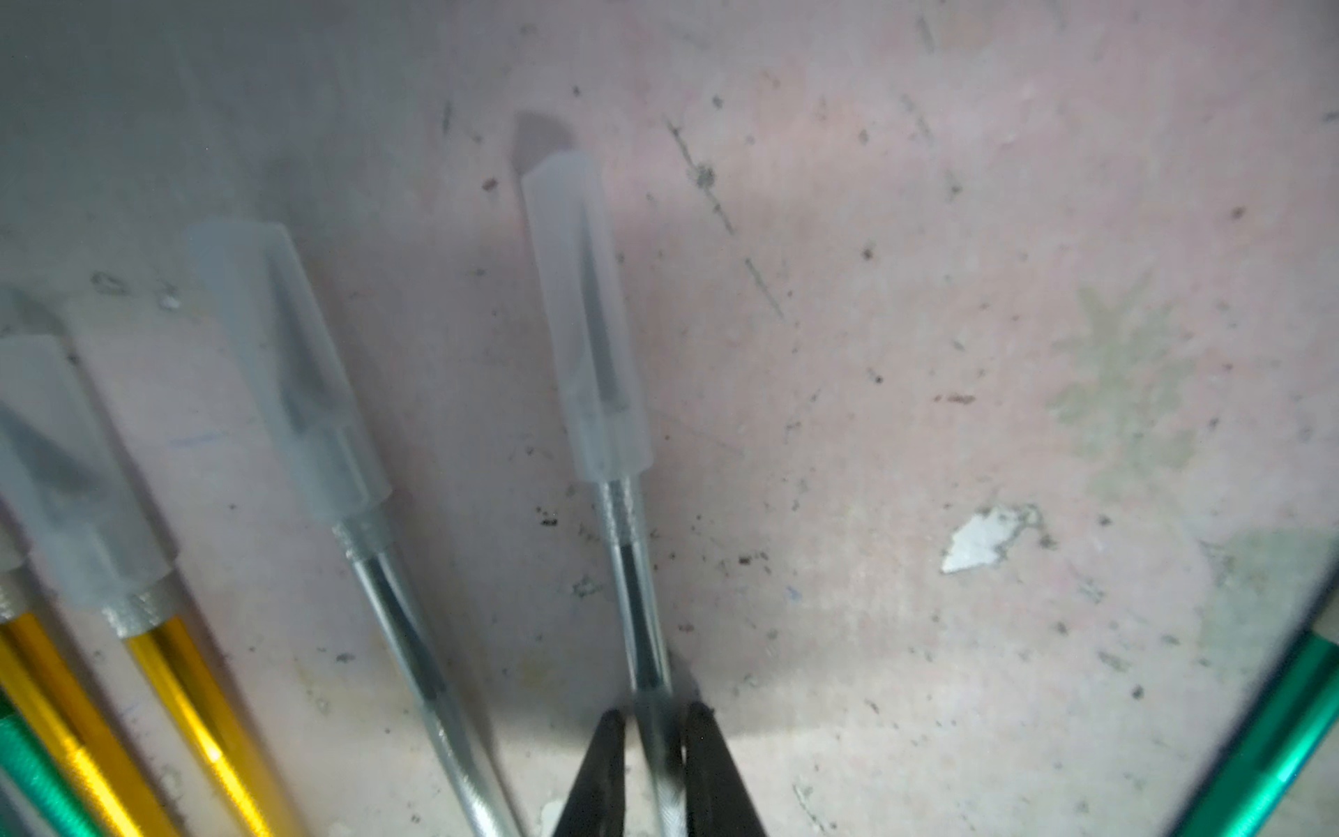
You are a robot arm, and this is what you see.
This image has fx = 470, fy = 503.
Edge to edge, how wide is the translucent protective cap @ (574, 321)? No need to be exact. -> 1 cm
What's the camera depth reading for the translucent protective cap @ (574, 321)? No need to be exact. -> 7 cm
